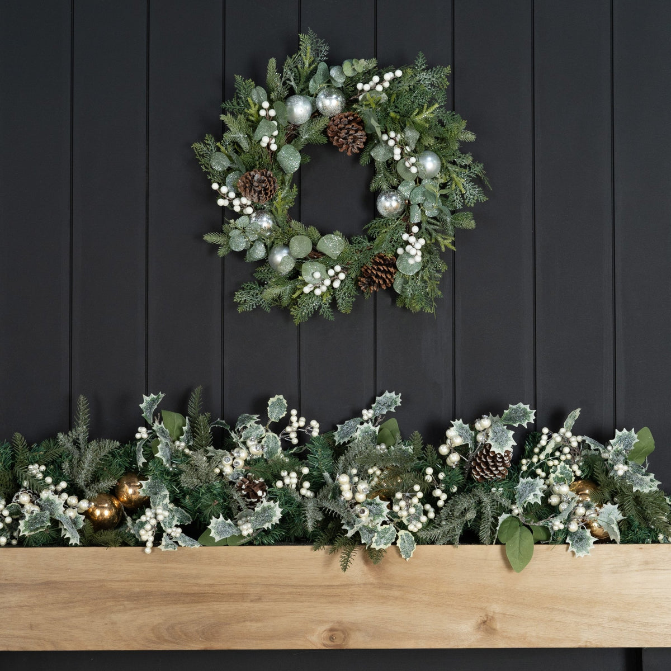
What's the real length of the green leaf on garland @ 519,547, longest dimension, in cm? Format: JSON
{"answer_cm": 8}
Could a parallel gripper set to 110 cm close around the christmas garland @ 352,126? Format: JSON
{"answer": true}
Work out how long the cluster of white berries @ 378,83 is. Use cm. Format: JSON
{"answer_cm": 9}
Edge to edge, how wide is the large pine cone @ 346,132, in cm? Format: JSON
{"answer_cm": 8}
